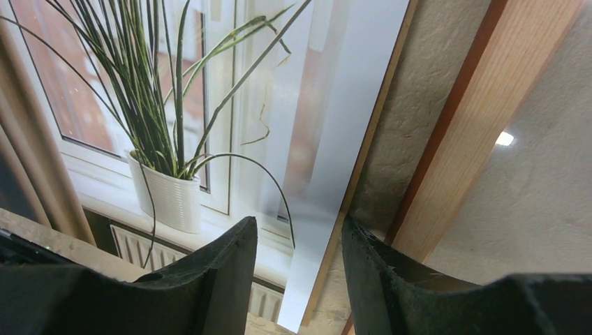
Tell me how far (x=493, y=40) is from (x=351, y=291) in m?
0.10

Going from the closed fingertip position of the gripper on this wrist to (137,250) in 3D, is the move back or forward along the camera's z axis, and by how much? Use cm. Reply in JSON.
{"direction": "forward", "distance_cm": 7.7}

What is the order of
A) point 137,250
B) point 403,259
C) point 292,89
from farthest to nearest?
point 137,250 > point 292,89 > point 403,259

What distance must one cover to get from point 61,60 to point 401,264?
17.5 cm

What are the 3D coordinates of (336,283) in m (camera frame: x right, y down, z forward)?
(0.021, 0.067, 0.182)

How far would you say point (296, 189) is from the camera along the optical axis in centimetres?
14.4

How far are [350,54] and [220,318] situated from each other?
0.09 metres

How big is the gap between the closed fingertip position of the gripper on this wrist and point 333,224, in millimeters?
18

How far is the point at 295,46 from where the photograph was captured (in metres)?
0.11

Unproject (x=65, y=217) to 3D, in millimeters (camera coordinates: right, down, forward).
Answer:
(-183, 35, 233)

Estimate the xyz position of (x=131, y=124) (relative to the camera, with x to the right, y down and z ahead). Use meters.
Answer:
(-0.085, -0.024, 0.151)

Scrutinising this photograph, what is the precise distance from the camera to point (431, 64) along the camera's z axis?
3.87 inches

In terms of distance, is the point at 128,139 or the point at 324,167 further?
the point at 128,139

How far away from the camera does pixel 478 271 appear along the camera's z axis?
14.0 cm

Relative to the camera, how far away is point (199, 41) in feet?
0.38

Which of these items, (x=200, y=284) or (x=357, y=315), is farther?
(x=357, y=315)

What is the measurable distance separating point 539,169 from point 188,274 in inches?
4.70

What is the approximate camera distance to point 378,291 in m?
0.08

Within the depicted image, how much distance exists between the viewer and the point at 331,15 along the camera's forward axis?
98 mm

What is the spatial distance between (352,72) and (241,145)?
60 mm

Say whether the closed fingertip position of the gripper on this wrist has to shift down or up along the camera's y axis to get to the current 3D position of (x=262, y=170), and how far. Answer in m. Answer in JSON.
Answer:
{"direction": "up", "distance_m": 0.027}

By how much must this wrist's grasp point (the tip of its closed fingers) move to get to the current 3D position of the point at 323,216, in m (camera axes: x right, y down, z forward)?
(0.013, -0.004, 0.000)

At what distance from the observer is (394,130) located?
116 millimetres

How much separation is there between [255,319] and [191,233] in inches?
3.83

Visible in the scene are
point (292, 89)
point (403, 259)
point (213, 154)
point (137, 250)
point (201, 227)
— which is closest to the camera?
point (403, 259)

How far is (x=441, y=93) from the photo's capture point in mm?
102
